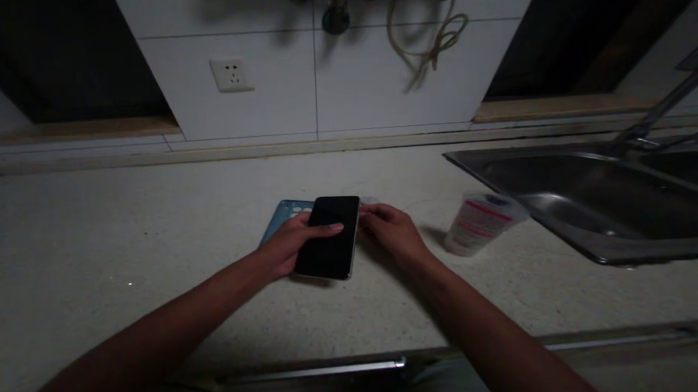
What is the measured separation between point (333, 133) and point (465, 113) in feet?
1.227

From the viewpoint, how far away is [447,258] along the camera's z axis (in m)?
0.417

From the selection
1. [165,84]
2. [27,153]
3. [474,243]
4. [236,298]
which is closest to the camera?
[236,298]

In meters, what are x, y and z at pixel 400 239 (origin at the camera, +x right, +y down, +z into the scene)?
(0.064, 0.074, 0.344)

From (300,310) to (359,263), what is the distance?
115 mm

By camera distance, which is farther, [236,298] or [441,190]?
[441,190]

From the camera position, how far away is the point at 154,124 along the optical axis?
1.890 feet

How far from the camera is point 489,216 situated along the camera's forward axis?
1.131ft

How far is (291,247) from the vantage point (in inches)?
12.36

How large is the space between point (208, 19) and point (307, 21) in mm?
195

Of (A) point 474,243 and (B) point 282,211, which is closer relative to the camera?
(A) point 474,243

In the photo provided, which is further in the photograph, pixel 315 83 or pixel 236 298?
pixel 315 83

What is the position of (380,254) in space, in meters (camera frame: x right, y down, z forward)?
(0.041, 0.111, 0.377)

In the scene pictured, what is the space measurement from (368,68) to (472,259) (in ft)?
1.817

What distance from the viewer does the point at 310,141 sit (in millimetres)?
672

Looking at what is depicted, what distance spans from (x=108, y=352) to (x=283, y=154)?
58.4 cm

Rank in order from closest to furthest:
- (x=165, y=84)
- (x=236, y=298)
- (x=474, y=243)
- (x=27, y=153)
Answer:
(x=236, y=298)
(x=474, y=243)
(x=165, y=84)
(x=27, y=153)

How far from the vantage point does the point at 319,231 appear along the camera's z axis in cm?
32.9

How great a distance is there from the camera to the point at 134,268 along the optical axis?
0.341 metres

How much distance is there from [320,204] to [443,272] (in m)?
0.196

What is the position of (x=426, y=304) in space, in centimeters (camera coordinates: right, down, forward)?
(8.9, 17.3, 33.4)

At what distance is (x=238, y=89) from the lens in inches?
19.97

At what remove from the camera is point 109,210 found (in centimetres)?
43.5
